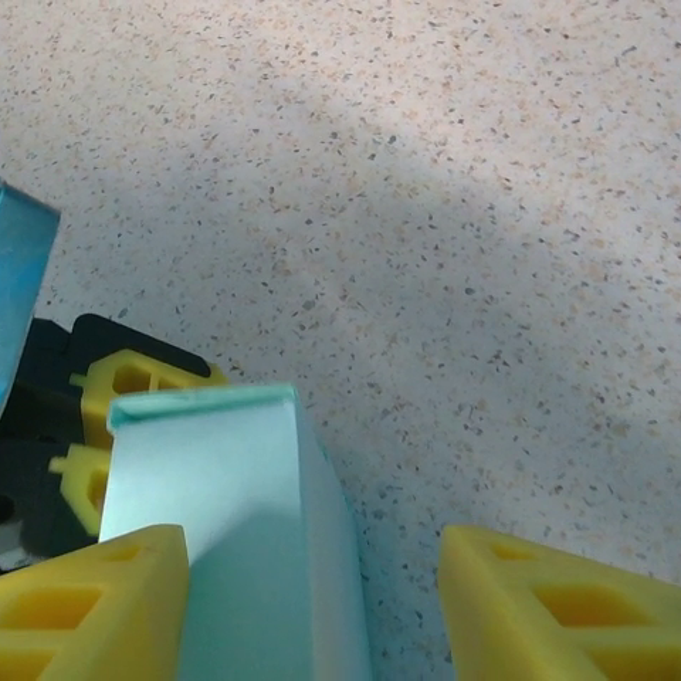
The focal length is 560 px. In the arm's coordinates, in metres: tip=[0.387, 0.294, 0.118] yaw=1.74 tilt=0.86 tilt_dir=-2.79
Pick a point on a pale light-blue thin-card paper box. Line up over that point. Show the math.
Pale light-blue thin-card paper box: pixel (227, 464)
Spot straight below the gripper: (314, 552)
Gap right in the picture ≈ -0.017 m
Gap up in the picture ≈ 0.017 m
Picture right, in the arm's axes = (cos(yaw), sin(yaw)) = (cos(1.74), sin(1.74)) = (-0.168, 0.986)
Picture up, in the arm's axes = (-sin(yaw), cos(yaw)) = (-0.986, -0.168)
Move = gap right * picture right + gap up * picture up = -0.017 * (-0.168, 0.986) + 0.017 * (-0.986, -0.168) = (-0.014, -0.020) m
Target = tip + move = (0.387, 0.294) + (-0.014, -0.020) = (0.373, 0.274) m
Length of the move = sqrt((-0.014)^2 + (-0.020)^2) = 0.024 m
Already lined up (within 0.02 m)? 0.024 >= 0.02, so no
